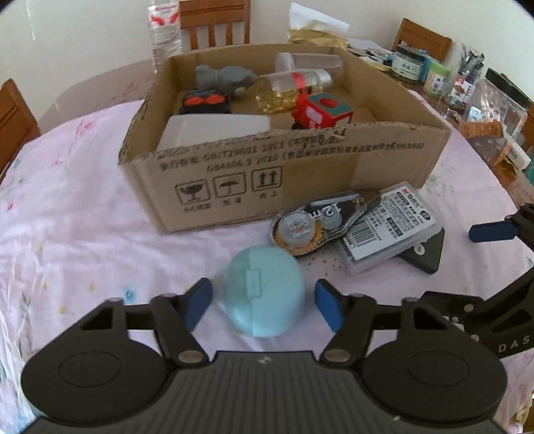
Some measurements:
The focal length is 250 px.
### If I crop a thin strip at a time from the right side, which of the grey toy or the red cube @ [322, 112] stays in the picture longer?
the grey toy

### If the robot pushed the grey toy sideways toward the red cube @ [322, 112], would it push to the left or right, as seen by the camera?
right

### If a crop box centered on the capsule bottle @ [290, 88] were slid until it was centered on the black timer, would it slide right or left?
right

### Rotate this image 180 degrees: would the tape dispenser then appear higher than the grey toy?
yes

